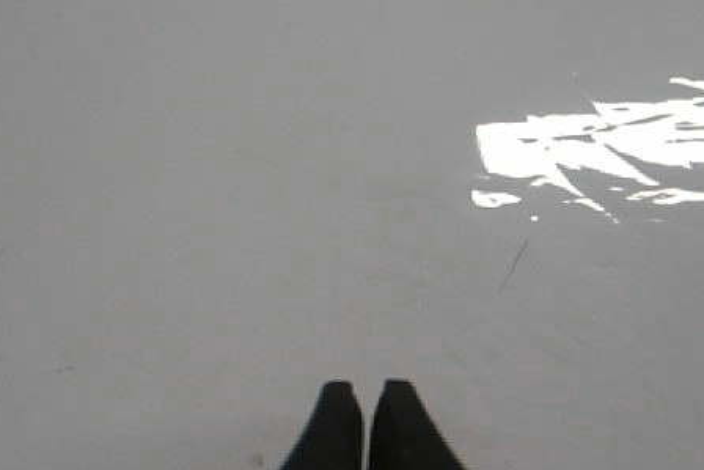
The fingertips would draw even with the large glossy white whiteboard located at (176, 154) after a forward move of 0.136 meters.
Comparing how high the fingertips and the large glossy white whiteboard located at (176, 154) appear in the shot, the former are lower.
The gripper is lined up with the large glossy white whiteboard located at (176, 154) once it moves 0.057 meters left and 0.005 meters up.
